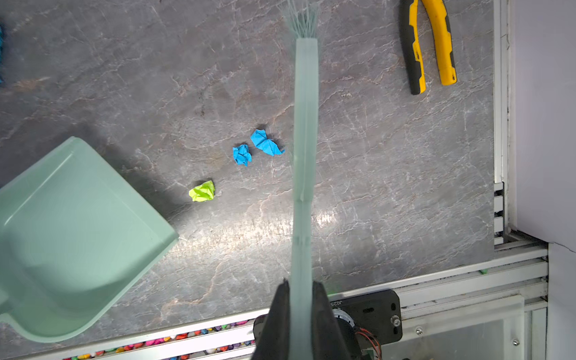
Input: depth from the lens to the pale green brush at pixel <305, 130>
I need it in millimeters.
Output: 91 millimeters.
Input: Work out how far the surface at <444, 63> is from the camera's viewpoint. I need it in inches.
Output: 9.6 inches.
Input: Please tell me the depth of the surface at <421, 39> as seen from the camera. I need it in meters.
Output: 0.248 meters.
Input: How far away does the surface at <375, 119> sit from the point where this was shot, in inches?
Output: 10.4 inches.
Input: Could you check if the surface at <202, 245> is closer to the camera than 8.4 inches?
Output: No.
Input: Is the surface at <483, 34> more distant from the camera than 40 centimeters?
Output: No.
